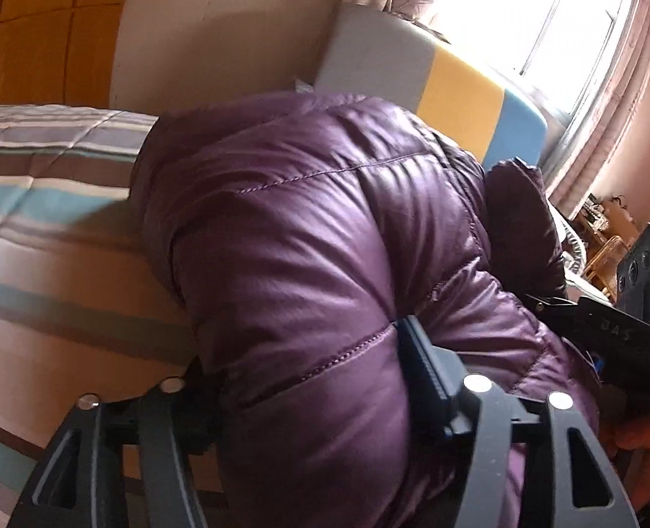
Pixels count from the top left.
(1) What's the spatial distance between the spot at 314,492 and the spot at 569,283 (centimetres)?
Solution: Approx. 63.8 cm.
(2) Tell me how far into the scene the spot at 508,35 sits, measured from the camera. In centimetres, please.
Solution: Approx. 99.4 cm.
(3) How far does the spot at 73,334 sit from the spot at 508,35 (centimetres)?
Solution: Approx. 181.1 cm.
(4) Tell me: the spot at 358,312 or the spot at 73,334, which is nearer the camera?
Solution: The spot at 358,312.
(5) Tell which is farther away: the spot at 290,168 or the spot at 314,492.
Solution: The spot at 290,168.
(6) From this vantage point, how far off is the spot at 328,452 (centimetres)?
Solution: Approx. 6.8 cm.
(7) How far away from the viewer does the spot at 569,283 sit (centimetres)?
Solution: Approx. 46.7 cm.
